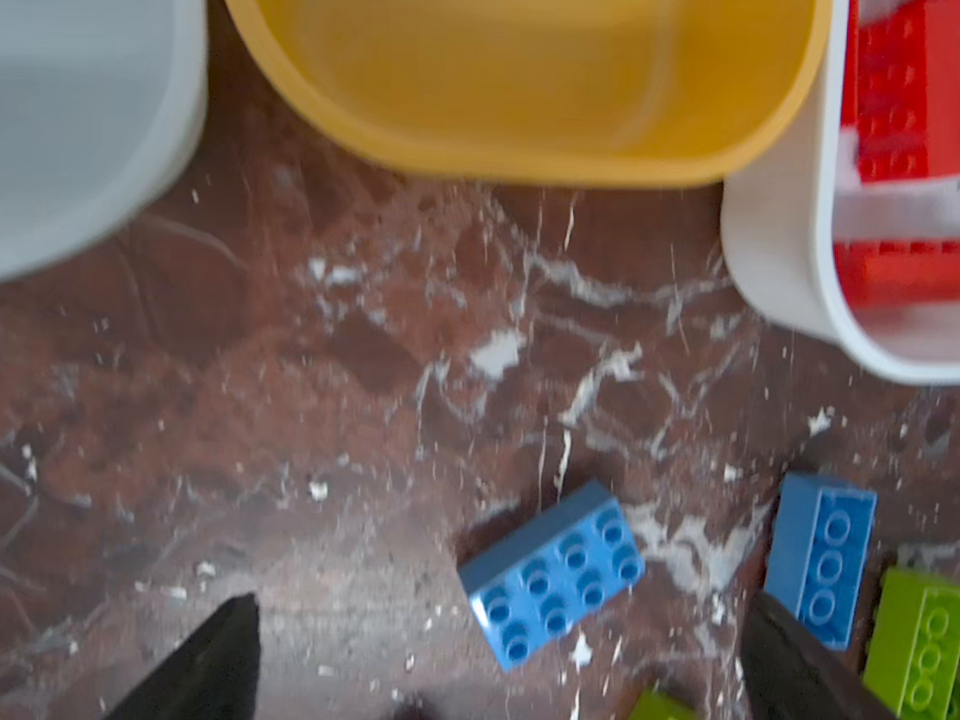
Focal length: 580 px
Operator: Is the red lego at pixel (889, 272) closer to the image's left edge than to its right edge?
Robot: no
Operator: Would light from a torch held at the blue brick at pixel (567, 563) have to travel right or left across the picture to reach the red lego at pixel (889, 272)?
Robot: right
